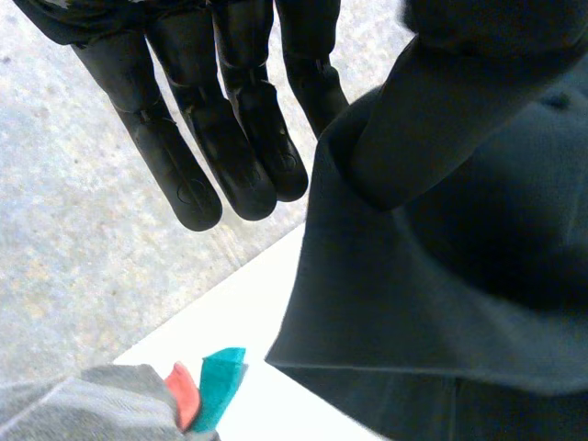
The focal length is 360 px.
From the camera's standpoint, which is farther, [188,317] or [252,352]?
[188,317]

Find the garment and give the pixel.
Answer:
(441, 294)

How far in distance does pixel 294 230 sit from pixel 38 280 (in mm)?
464

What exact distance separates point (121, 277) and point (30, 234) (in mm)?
151

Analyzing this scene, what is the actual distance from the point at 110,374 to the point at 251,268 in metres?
0.370

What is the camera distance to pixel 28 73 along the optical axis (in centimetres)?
55.3

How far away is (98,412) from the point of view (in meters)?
0.288

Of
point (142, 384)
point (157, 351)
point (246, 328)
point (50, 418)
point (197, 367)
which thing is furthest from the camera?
point (157, 351)

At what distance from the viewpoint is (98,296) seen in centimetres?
61.0

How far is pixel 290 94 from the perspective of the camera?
2.512ft

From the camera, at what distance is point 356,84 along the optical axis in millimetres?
845

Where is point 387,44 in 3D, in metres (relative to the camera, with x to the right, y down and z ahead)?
(0.228, -0.443, 0.885)

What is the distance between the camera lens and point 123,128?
24.37 inches

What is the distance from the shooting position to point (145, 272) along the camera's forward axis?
644mm

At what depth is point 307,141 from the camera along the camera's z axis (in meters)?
0.790

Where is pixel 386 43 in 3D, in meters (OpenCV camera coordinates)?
(0.225, -0.444, 0.883)

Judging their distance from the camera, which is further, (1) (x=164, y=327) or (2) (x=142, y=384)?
(1) (x=164, y=327)

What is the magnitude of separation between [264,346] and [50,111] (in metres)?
0.500
